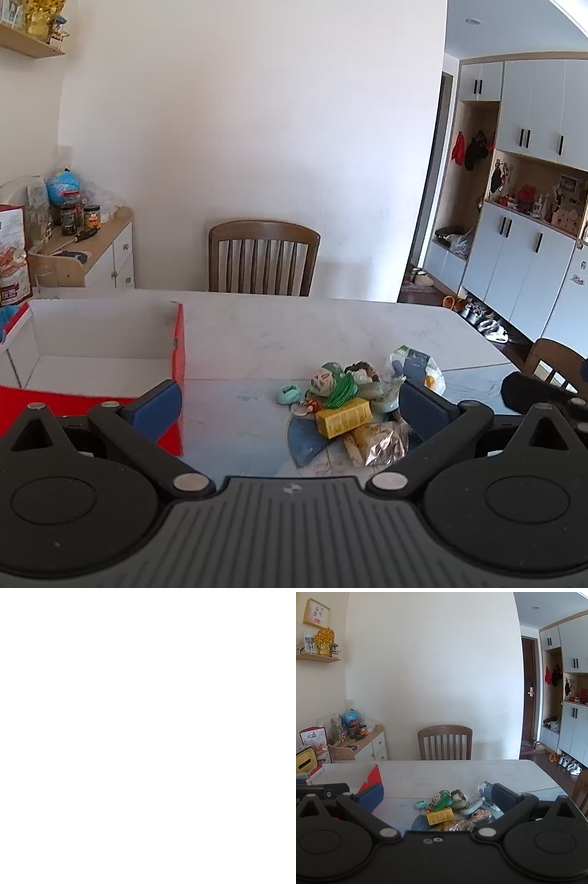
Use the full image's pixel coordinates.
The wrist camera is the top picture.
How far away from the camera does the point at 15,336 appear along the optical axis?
0.380 m

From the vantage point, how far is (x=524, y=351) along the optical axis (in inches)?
82.11

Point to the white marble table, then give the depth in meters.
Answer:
[276,334], 0.662 meters

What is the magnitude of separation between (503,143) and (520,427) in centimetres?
289.8

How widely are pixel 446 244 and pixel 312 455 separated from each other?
9.909 feet

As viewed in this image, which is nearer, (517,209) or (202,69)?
(202,69)

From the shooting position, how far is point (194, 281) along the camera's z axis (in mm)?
1432

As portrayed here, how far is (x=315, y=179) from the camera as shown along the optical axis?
1.358m

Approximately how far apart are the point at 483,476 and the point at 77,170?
1.492 metres

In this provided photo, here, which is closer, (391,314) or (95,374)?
(95,374)

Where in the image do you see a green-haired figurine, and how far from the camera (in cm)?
(333, 382), 48.9 cm

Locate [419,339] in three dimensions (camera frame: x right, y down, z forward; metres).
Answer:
(0.280, 0.099, 0.713)

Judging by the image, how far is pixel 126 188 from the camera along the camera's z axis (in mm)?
1193

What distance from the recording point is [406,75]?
1.213 meters

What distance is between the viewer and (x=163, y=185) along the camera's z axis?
122.8 cm

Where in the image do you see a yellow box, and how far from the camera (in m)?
(343,416), 0.426 m

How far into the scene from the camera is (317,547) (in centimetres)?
4.1

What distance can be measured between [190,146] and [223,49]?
419 mm

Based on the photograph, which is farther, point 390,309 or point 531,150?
point 531,150

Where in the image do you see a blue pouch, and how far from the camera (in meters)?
(303, 441), 0.424 meters

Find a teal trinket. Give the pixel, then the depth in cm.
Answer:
(289,392), 48.1 cm

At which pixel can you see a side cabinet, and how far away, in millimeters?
(109, 255), 946 millimeters

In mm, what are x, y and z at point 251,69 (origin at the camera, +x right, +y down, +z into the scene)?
(-163, -870, 1099)
